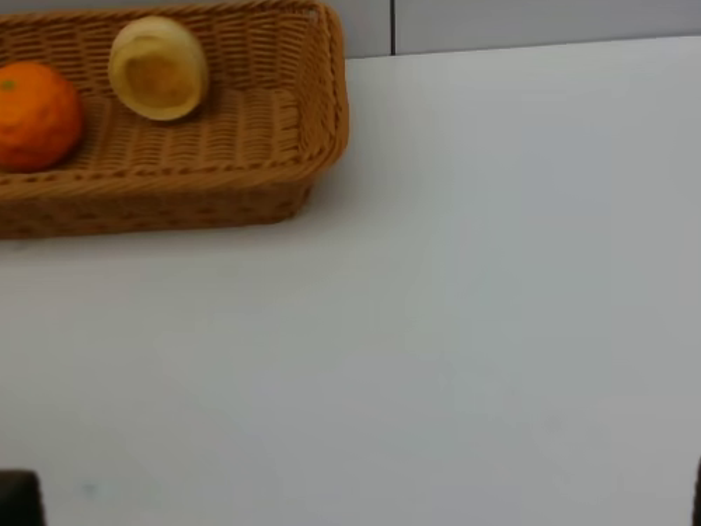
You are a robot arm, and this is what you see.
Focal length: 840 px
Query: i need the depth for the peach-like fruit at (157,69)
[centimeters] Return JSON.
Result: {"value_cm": 57.6}
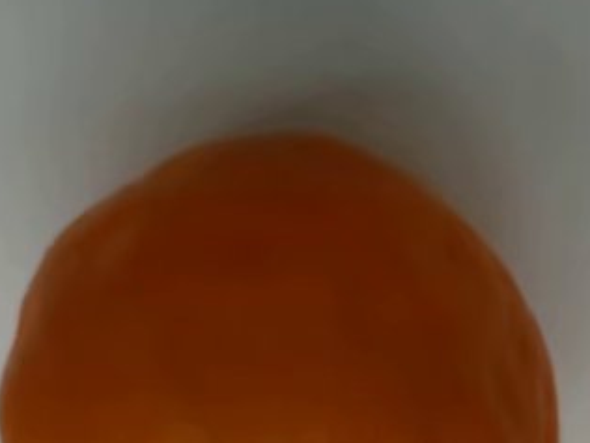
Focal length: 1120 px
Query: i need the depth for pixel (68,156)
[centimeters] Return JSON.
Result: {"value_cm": 18.2}
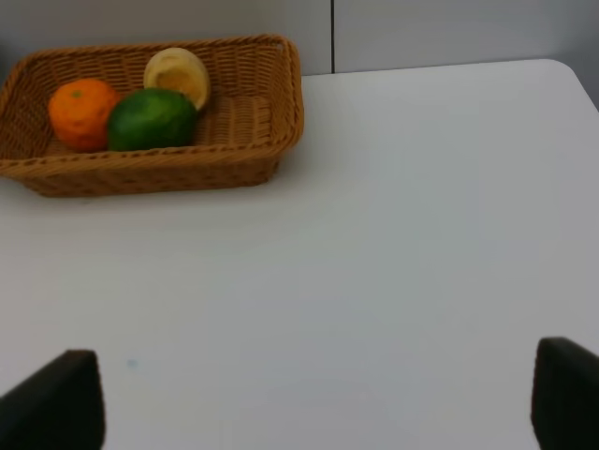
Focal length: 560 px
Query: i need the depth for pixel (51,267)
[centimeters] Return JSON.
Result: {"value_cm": 48.3}
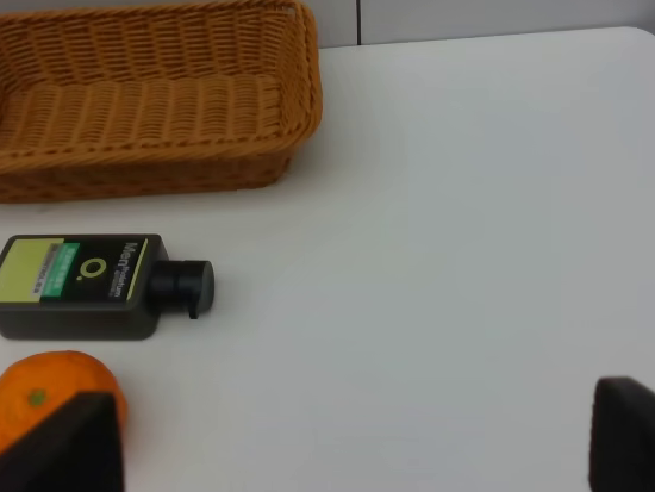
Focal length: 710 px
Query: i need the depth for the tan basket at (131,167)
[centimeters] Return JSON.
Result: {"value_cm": 50.0}
